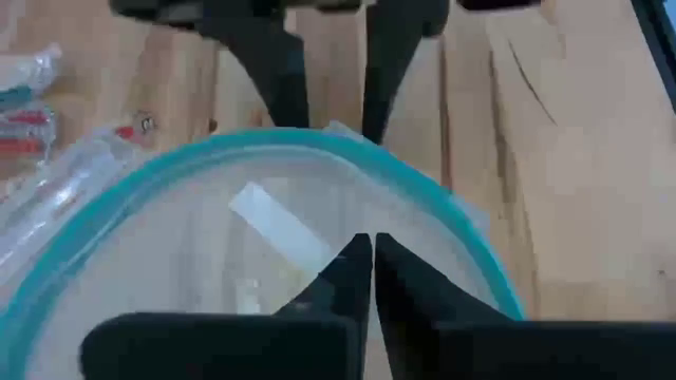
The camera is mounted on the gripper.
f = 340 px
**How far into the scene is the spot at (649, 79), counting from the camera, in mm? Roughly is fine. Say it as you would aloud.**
One hundred ninety millimetres.

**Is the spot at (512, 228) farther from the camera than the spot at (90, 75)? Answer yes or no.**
No.

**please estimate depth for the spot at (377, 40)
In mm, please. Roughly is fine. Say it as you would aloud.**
One hundred thirty-five millimetres.

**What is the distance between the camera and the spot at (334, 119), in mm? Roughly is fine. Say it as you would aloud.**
Two hundred millimetres.

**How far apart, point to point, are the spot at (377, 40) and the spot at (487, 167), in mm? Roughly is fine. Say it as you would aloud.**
Ninety-four millimetres.

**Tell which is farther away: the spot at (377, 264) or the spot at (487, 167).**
The spot at (487, 167).

